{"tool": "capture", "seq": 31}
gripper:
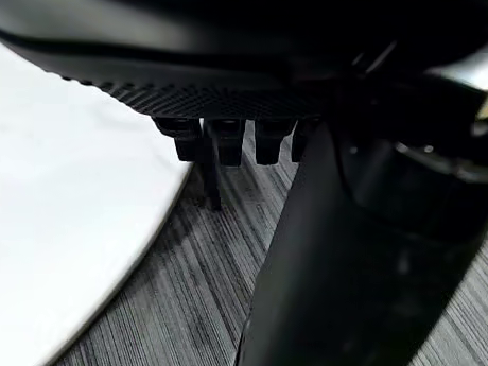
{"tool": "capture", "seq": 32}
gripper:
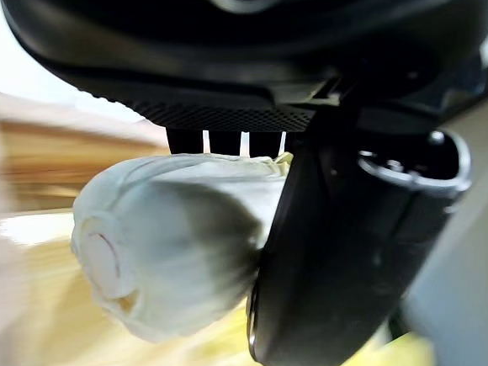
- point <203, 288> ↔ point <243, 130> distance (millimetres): 51
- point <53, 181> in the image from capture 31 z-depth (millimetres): 288
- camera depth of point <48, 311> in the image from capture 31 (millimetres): 233
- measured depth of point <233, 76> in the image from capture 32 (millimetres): 53
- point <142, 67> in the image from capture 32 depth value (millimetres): 53
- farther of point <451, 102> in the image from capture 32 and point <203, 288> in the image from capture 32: point <203, 288> in the image from capture 32
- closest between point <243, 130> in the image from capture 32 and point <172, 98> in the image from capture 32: point <172, 98> in the image from capture 32
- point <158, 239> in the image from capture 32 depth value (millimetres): 72
